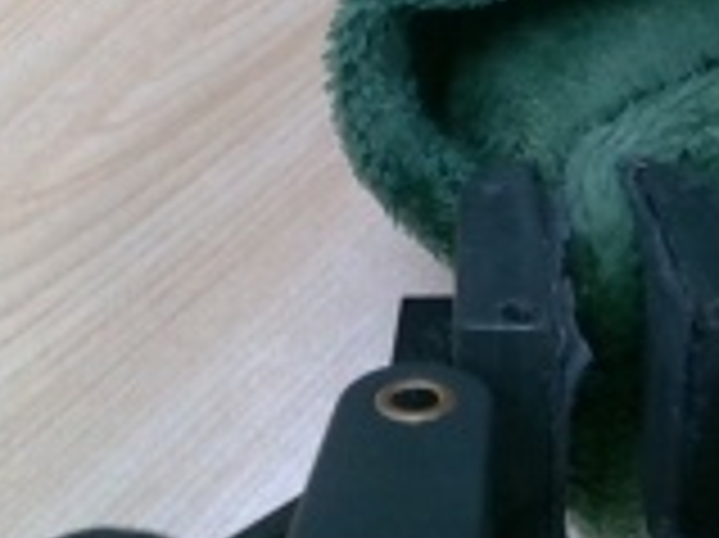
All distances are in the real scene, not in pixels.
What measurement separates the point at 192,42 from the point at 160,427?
0.289 ft

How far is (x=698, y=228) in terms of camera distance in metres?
0.08

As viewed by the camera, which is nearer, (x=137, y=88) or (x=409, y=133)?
(x=409, y=133)

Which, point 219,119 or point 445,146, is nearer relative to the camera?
point 445,146

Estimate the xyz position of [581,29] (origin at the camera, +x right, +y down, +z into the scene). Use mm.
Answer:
(25, -27, 105)

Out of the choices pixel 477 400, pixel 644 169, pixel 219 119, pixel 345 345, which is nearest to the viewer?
pixel 477 400

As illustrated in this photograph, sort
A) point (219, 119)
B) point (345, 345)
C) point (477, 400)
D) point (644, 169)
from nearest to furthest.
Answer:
point (477, 400) → point (644, 169) → point (345, 345) → point (219, 119)

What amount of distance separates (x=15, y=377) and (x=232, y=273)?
0.156ft

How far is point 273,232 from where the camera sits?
0.694 feet

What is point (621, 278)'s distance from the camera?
0.300 feet

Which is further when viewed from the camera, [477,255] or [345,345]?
[345,345]

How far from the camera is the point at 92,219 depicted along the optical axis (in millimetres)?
220

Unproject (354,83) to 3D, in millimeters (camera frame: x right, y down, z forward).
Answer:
(0, -19, 101)

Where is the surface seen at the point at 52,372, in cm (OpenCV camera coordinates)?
(-6.1, 2.0, 21.0)

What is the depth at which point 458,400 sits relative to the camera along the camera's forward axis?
7.3 cm

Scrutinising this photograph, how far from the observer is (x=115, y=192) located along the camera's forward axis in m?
0.22

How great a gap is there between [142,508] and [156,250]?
0.172 feet

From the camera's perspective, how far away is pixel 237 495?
0.640 ft

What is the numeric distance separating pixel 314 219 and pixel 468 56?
0.10m

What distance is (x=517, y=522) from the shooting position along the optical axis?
0.08 metres

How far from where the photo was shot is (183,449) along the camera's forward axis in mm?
200

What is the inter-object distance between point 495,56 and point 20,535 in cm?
14.2

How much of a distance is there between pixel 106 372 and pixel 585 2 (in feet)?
0.45
